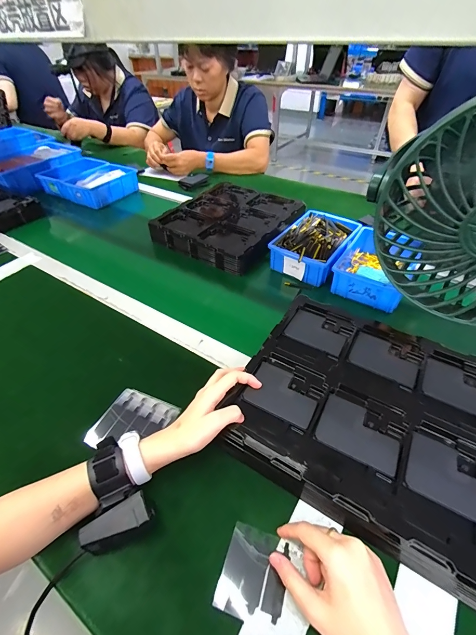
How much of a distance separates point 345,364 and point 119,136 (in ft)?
4.619

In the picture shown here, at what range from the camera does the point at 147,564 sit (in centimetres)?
30.6

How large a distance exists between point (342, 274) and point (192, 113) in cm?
107.2

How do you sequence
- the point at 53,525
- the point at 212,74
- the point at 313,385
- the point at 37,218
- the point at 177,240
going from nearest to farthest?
1. the point at 53,525
2. the point at 313,385
3. the point at 177,240
4. the point at 37,218
5. the point at 212,74

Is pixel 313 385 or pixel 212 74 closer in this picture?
pixel 313 385

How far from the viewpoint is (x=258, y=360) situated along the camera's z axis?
0.427 metres

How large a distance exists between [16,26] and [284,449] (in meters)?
0.629

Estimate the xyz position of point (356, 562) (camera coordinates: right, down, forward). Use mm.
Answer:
(102, 211, 257)

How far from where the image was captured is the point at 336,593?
247mm

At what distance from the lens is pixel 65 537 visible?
0.321m

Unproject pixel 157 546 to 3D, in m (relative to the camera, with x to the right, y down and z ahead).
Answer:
(-0.085, 0.243, 0.316)

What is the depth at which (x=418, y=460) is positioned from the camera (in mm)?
329

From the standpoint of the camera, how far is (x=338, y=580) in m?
0.250

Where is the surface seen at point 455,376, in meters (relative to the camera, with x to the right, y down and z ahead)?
(0.300, 0.081, 0.411)

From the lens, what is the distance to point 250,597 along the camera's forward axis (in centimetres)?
28.6

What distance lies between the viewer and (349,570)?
252 mm

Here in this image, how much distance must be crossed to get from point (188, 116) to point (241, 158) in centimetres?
38.5

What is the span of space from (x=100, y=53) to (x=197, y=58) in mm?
609

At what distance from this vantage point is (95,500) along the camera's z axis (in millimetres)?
318

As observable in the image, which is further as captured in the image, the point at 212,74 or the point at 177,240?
the point at 212,74

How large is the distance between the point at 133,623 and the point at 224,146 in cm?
137.3

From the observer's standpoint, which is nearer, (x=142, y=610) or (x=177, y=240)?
(x=142, y=610)

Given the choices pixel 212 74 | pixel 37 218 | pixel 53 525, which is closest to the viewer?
pixel 53 525
